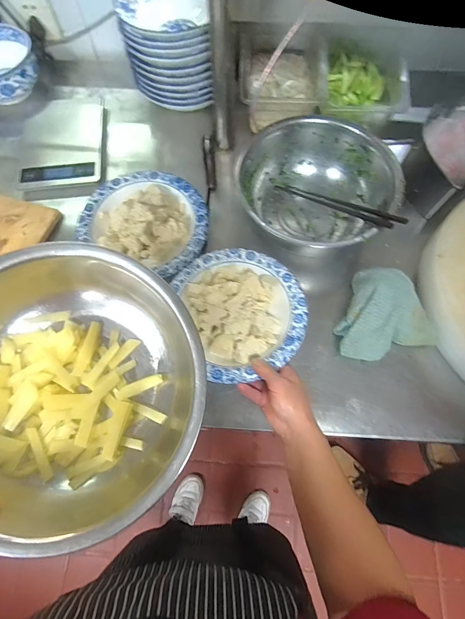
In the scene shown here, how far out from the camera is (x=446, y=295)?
1.609ft

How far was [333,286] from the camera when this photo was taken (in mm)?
606

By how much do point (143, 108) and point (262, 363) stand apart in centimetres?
63.1

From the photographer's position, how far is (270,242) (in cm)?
59.3

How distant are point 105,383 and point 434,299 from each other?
0.477 metres

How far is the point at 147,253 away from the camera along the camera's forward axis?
21.42 inches

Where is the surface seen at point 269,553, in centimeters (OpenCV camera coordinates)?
(5.4, 35.9, 49.2)

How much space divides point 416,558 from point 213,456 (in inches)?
29.37

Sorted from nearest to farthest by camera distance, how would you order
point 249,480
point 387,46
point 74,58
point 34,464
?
1. point 34,464
2. point 387,46
3. point 74,58
4. point 249,480

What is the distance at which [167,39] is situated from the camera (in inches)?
21.50

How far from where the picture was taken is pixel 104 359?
1.272ft

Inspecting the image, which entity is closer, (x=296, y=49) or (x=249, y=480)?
(x=296, y=49)

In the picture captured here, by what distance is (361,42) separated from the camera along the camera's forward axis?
0.691 m

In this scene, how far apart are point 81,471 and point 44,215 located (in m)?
0.447

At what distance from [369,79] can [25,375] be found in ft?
2.726

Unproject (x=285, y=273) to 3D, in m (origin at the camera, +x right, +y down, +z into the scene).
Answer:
(0.082, -0.056, 0.522)

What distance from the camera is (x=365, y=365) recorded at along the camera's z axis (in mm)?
524

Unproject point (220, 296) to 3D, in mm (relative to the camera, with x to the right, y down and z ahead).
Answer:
(-17, -19, 486)

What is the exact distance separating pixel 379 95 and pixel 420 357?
561 millimetres

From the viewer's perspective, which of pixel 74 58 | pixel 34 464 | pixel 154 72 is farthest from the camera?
pixel 74 58

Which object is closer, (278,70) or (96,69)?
(278,70)

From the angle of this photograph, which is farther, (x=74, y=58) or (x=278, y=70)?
(x=74, y=58)

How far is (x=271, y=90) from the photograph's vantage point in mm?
664
